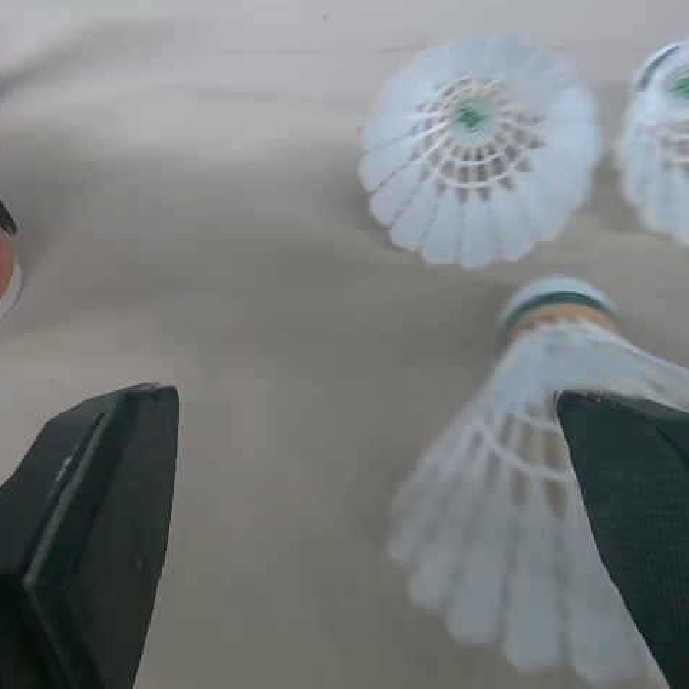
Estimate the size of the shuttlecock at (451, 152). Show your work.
Physical size ≈ 8.0 cm
Edge pixels: (365, 152), (600, 152)
Size in the image = 600 - 365 = 235 px
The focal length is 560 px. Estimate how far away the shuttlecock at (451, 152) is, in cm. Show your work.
Distance from the camera = focal length * physical size / size in the image = 560 * 8.0 / 235 = 19.1 cm
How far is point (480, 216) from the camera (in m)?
0.182
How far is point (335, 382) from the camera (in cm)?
15.3
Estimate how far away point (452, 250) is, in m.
0.180
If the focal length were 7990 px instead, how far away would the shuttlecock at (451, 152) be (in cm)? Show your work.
Distance from the camera = focal length * physical size / size in the image = 7990 * 8.0 / 235 = 272.0 cm
